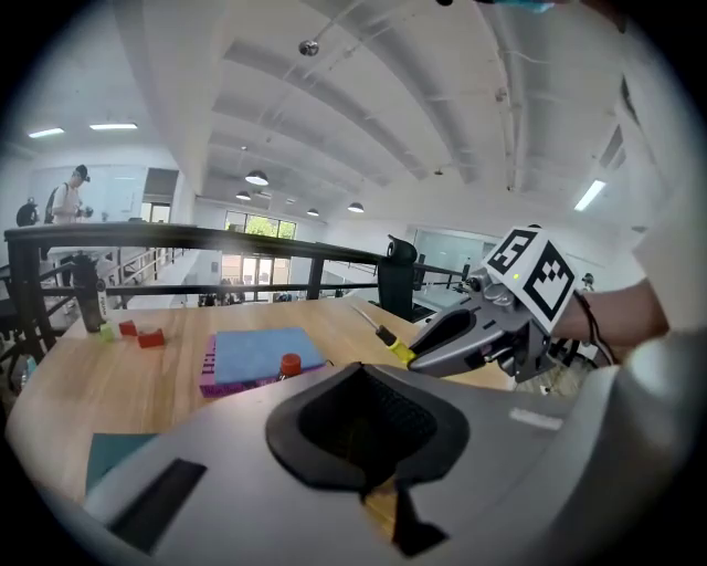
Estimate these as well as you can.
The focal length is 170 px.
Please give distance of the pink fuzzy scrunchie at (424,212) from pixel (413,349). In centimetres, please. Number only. no pink fuzzy scrunchie in this image
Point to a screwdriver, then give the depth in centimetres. (390,338), 17.1 cm
